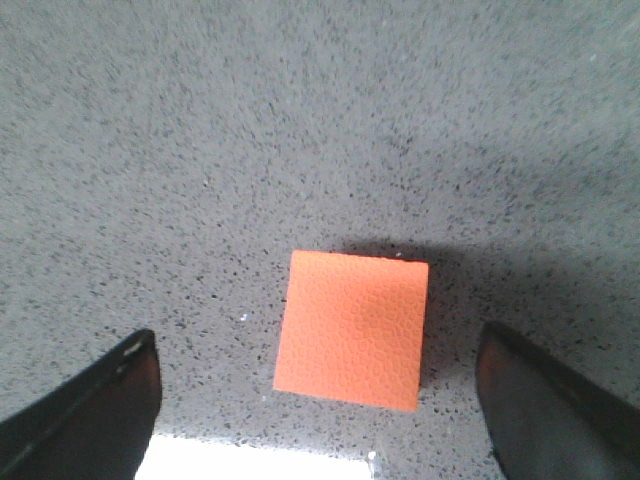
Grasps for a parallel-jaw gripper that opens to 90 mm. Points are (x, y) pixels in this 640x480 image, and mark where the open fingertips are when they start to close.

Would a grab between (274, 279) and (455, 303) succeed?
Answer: Yes

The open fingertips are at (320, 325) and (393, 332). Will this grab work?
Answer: No

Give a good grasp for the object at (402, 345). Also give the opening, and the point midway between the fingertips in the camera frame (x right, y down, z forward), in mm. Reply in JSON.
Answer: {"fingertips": [[274, 317], [444, 340]], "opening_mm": 82, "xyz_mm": [19, 48, 236]}

